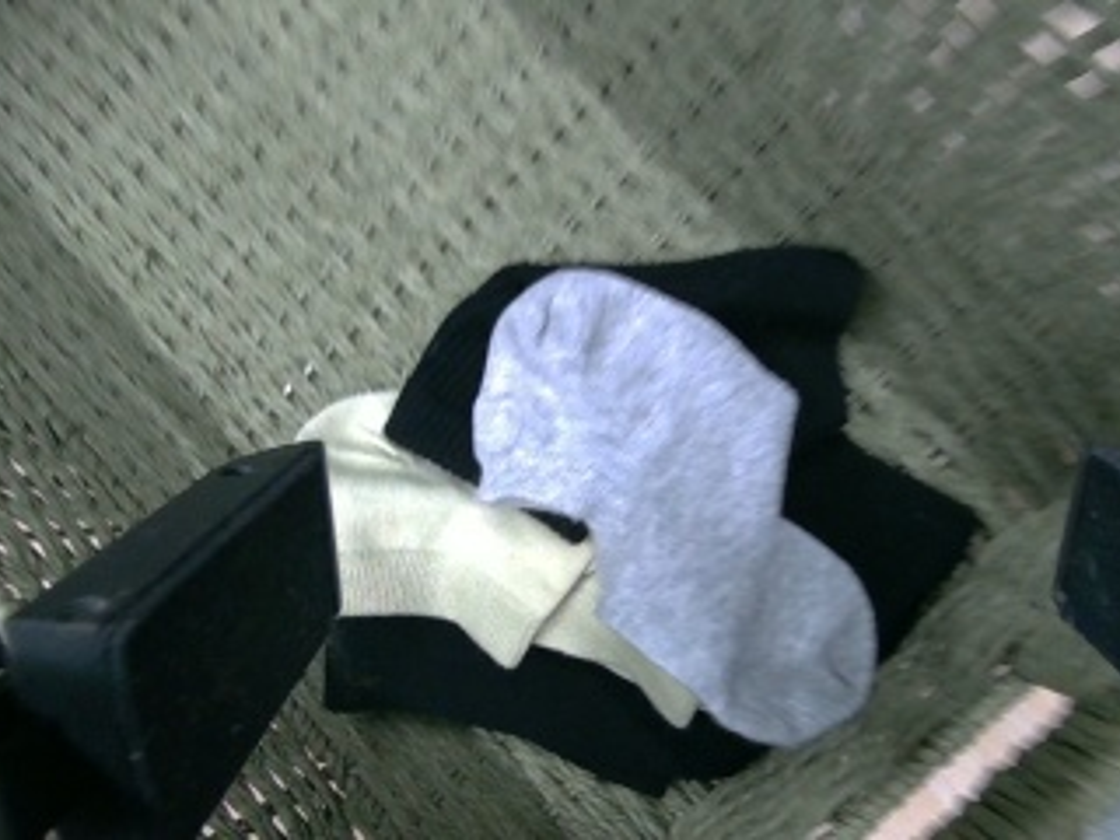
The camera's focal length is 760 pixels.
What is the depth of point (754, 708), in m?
0.17
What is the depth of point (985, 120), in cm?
17.8
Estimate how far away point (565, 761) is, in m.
0.22
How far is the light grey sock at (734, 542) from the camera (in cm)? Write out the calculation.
True size ≈ 13.3 cm
Edge pixels: (505, 313), (869, 677)
Apparent size = √((869 - 505)² + (677 - 313)²) = 515 px
Depth = focal length × true size / apparent size = 760 × 13.3 / 515 = 19.6 cm
